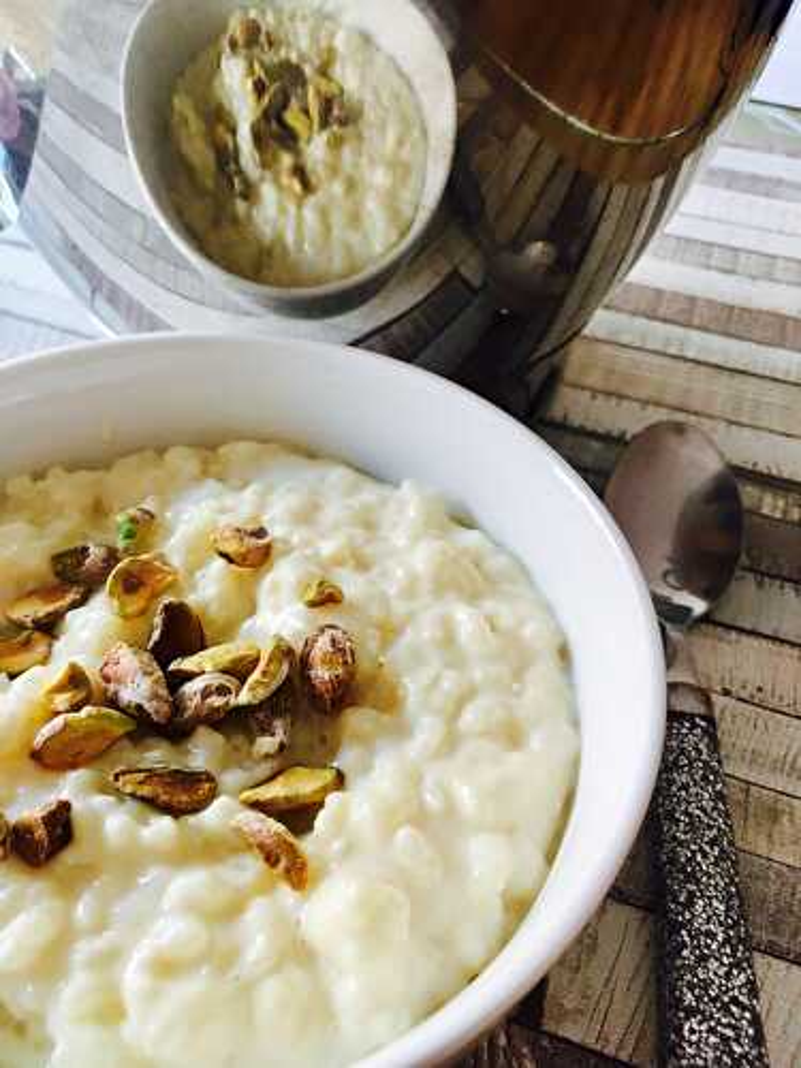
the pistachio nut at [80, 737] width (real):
0.9 cm
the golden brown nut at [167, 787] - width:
0.7 cm
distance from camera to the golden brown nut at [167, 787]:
29.1 cm
